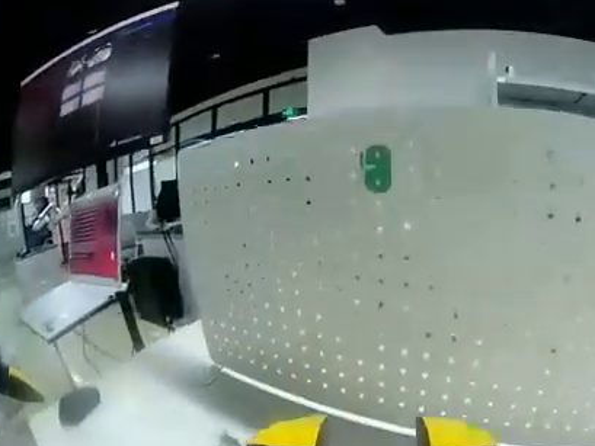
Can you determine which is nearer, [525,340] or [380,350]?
[525,340]

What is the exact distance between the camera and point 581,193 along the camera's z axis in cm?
16.9

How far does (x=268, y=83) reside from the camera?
4045 mm

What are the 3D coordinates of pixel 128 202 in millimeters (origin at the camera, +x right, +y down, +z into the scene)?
(-3493, -545, 5651)

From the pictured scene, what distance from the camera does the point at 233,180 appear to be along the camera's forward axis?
380 mm

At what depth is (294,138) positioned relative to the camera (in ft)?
1.044

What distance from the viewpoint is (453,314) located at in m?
0.248

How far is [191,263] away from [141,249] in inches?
111.06

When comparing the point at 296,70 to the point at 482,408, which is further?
the point at 296,70

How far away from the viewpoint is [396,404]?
298 millimetres

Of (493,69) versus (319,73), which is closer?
(493,69)

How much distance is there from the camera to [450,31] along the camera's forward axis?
2217mm

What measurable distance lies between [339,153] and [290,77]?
401.0cm

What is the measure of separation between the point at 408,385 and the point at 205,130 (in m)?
5.284

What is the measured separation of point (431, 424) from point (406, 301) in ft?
0.661

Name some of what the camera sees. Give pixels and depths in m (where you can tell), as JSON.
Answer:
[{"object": "green hook", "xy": [377, 167], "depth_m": 0.271}, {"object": "mouse", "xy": [79, 404]}, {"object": "plate", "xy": [540, 281], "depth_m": 0.197}]

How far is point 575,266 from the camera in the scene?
17.6 cm

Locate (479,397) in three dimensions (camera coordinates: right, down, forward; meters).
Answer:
(0.182, 0.178, 0.238)
